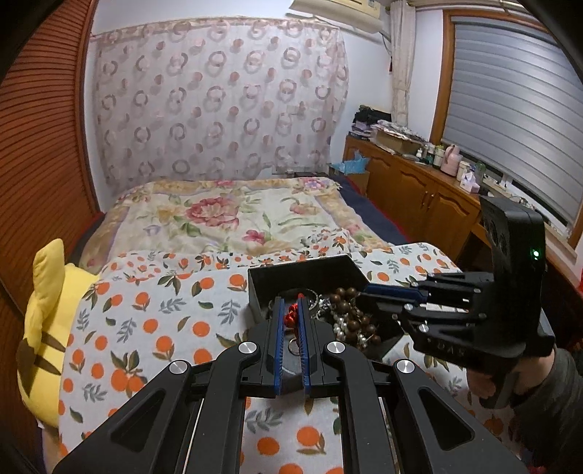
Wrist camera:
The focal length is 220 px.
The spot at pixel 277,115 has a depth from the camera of 68.4 in.
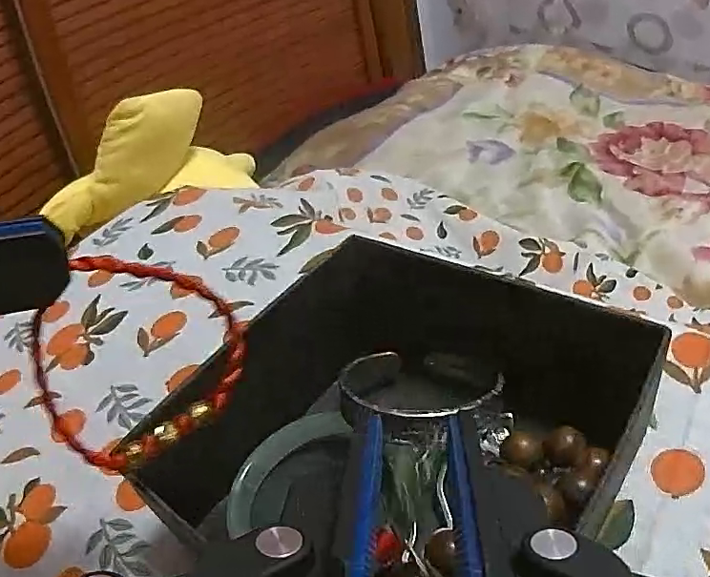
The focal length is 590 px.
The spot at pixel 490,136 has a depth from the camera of 38.9 in.
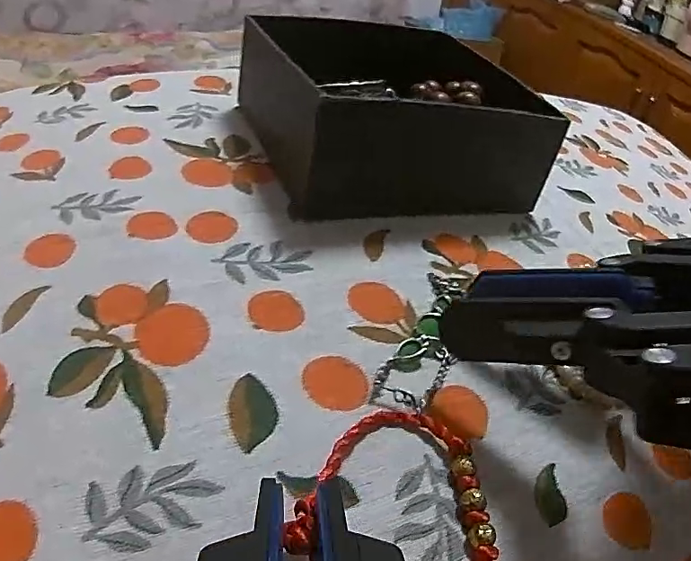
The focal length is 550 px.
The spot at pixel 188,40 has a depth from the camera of 48.9 in.
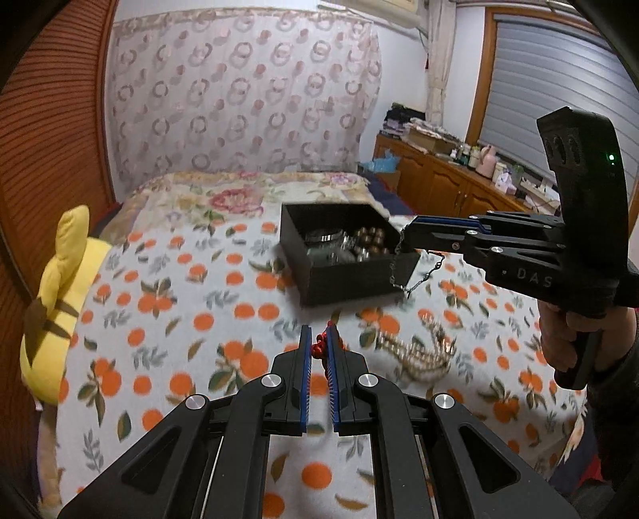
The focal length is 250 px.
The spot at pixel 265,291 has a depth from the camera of 10.2 in.
